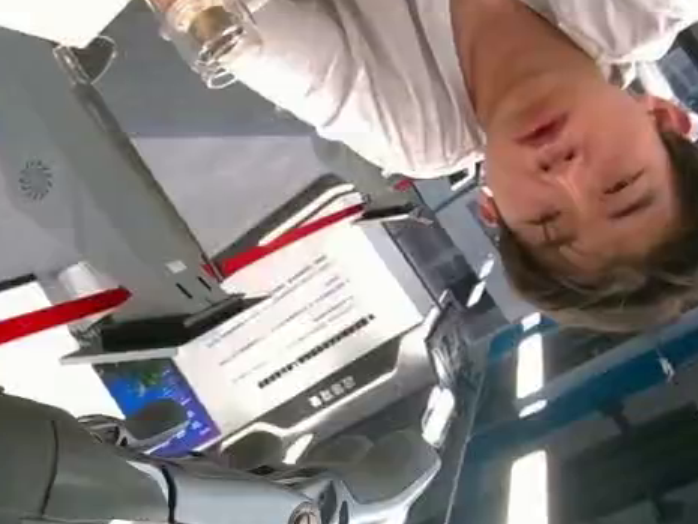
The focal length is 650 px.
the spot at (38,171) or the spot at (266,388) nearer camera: spot at (38,171)
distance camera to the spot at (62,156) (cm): 137
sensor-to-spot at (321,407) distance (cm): 653
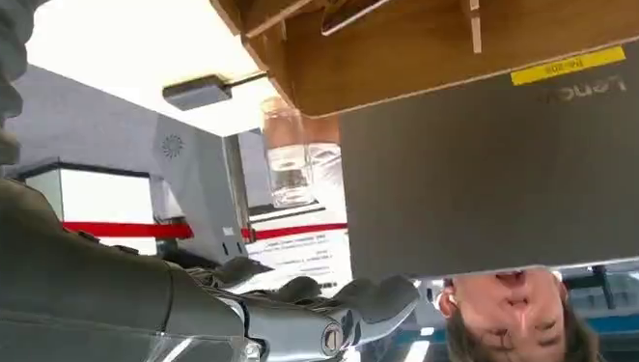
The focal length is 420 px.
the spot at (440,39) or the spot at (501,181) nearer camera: spot at (440,39)
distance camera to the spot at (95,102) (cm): 223
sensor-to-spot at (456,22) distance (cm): 21
